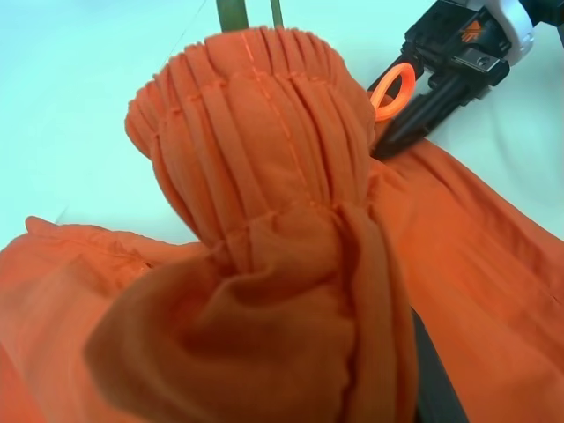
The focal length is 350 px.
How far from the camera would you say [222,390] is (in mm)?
76

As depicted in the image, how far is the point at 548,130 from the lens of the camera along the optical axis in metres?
0.261

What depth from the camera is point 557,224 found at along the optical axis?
8.62 inches

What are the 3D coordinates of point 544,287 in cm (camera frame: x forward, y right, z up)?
(17.1, 13.2, -3.8)

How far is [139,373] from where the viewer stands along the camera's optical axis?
0.078 metres

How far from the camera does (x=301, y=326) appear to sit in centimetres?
7.8

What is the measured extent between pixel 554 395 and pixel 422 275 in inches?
2.68

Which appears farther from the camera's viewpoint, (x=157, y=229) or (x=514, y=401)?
(x=157, y=229)

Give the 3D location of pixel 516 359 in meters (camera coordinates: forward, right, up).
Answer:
(0.149, 0.103, -0.064)

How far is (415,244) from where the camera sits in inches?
7.14

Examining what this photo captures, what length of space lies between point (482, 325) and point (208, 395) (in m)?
0.136

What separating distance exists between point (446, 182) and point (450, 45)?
0.301 ft

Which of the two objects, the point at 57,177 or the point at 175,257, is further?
the point at 57,177

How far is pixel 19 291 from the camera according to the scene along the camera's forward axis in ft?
0.576

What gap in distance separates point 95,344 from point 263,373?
0.043 m

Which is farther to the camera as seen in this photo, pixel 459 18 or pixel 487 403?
pixel 459 18

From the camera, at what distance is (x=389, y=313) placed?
7.5 cm

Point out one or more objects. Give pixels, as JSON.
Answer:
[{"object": "gathered waistband", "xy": [256, 150]}]
